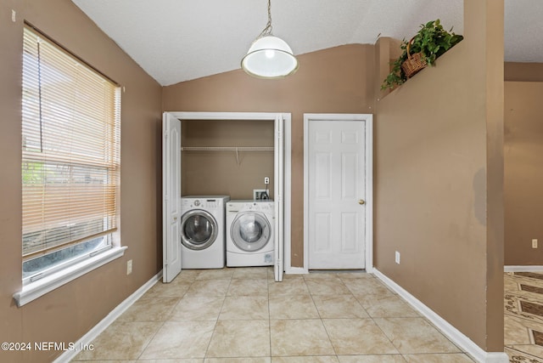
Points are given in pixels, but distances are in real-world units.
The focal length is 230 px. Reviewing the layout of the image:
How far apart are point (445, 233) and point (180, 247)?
2831 millimetres

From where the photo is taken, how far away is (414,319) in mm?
1953

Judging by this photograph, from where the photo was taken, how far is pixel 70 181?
5.17ft

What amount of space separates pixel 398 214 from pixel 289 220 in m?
1.23

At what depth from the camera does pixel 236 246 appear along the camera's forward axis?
10.2 ft

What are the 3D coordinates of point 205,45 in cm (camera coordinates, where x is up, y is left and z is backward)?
(137, 66, -234)

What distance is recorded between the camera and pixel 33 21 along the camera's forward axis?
129 centimetres

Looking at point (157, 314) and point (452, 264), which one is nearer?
point (452, 264)

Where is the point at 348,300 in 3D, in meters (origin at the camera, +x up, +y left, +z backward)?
(-1.18, -0.76, -2.29)

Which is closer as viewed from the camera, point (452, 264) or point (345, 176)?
point (452, 264)

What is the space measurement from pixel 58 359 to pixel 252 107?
2771 millimetres

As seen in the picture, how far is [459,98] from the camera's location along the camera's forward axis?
164 centimetres

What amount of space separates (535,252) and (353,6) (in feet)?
12.2

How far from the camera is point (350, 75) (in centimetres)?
301

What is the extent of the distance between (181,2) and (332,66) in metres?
1.93

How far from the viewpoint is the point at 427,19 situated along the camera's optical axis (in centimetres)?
245

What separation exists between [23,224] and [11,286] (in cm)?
31

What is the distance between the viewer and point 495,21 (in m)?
1.43

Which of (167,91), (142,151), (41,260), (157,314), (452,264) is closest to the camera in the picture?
(41,260)

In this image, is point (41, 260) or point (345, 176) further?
point (345, 176)

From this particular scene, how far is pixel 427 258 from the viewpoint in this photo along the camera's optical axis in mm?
1988

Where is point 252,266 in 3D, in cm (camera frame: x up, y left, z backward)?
(-116, 26, -316)

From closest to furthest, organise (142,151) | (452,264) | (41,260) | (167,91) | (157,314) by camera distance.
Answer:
(41,260)
(452,264)
(157,314)
(142,151)
(167,91)
